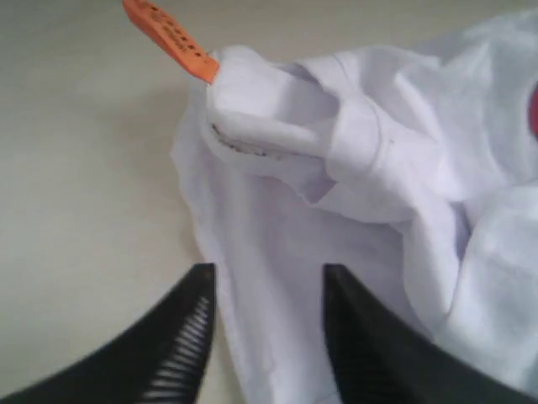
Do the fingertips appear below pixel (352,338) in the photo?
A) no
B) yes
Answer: A
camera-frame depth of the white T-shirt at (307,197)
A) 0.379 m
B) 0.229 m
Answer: B
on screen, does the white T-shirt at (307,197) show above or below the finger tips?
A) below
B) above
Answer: B
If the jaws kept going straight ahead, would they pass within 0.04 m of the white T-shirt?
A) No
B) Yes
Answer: B
